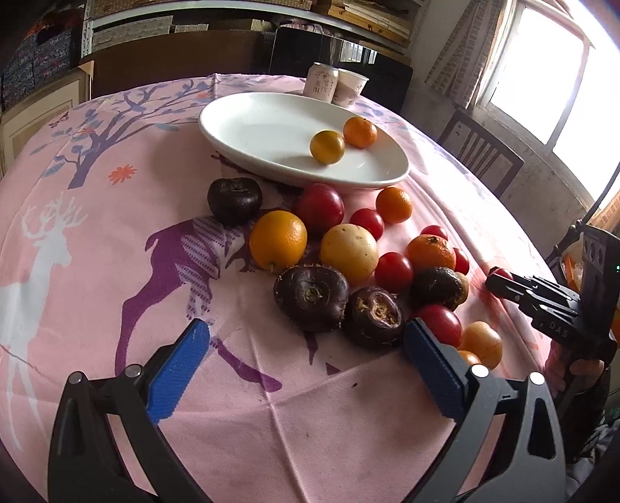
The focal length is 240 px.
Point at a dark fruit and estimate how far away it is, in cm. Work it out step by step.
Location: (310, 294)
Opposite edges: (274, 298), (347, 298)
Span in pixels = 347 - 274 = 73 px
Actual span ≈ 4.1 cm
Distance = focal length · actual span / span in pixels = 240 · 4.1 / 73 = 13.5 cm
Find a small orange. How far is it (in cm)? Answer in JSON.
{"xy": [427, 250], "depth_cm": 16.2}
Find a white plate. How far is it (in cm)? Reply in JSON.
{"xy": [266, 131], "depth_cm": 27.1}
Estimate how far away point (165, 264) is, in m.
0.140
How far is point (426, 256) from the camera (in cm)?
16.2
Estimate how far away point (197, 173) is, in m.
0.200
